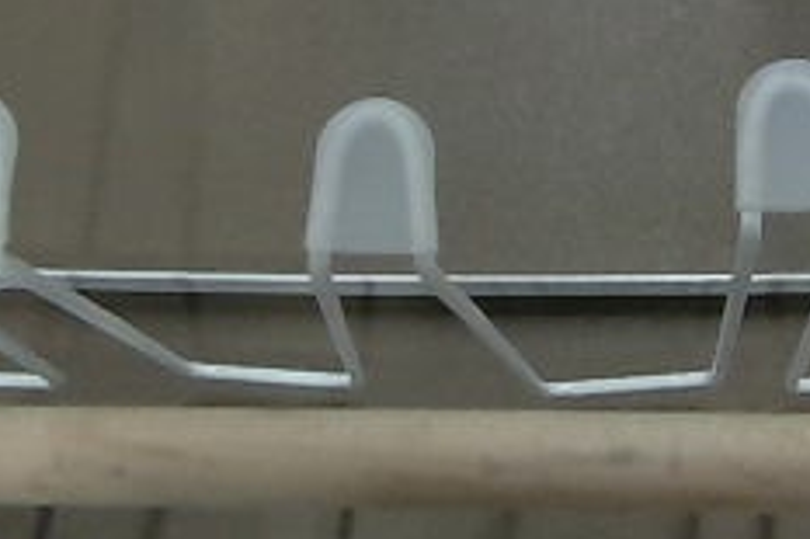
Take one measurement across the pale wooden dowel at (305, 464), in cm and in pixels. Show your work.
Physical size ~ 1.2 cm
Opposite edges: (305, 499), (306, 412)
Apparent size = sqrt((306 - 305)**2 + (499 - 412)**2) = 87 px
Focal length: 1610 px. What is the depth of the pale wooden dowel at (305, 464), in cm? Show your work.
Distance from the camera = focal length * physical size / apparent size = 1610 * 1.2 / 87 = 22.2 cm
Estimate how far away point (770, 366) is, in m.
0.399
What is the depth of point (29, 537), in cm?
38.6
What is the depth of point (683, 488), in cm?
22.0
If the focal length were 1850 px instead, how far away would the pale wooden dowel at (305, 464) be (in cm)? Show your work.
Distance from the camera = focal length * physical size / apparent size = 1850 * 1.2 / 87 = 25.5 cm
